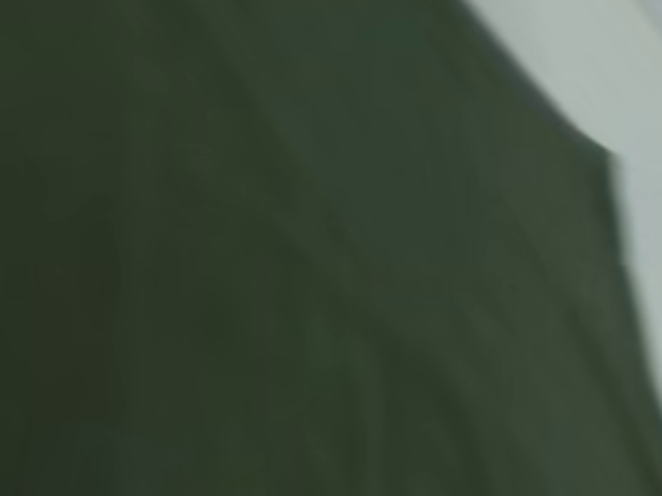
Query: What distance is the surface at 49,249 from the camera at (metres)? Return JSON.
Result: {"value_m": 0.323}
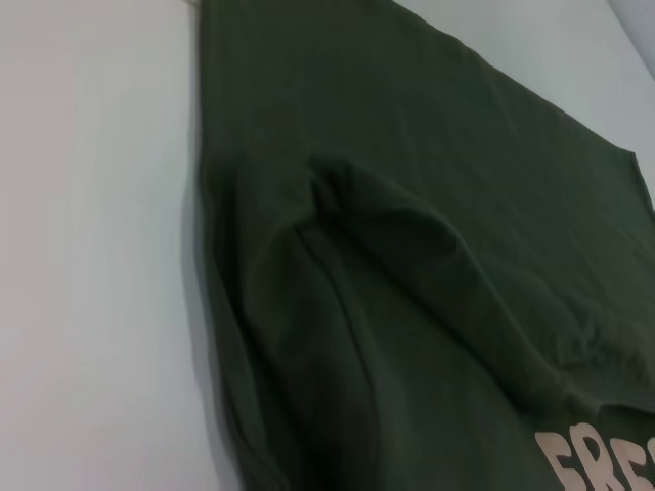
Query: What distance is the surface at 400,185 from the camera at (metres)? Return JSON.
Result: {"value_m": 0.345}
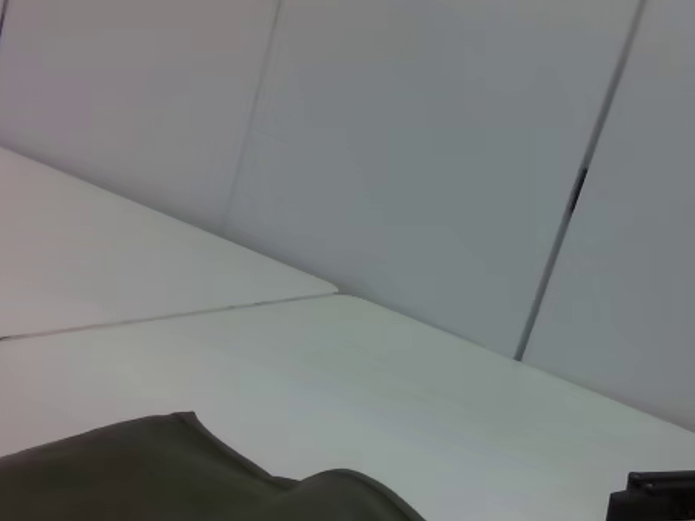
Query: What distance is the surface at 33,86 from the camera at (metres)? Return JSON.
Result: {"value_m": 1.159}
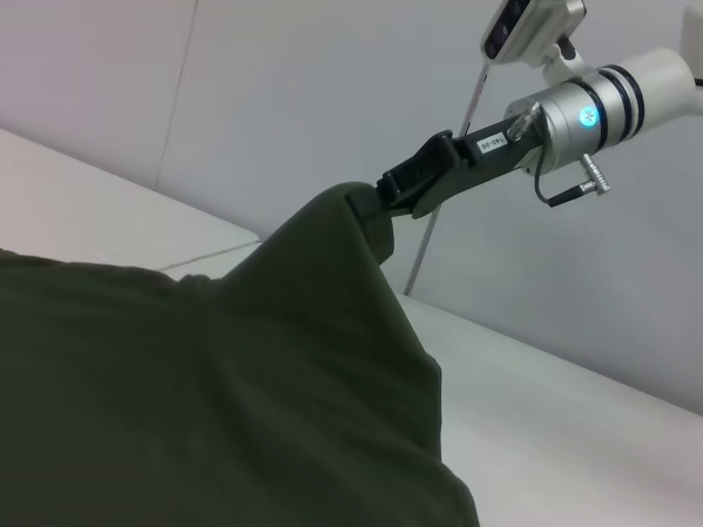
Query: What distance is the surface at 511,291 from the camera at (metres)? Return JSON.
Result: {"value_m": 0.819}
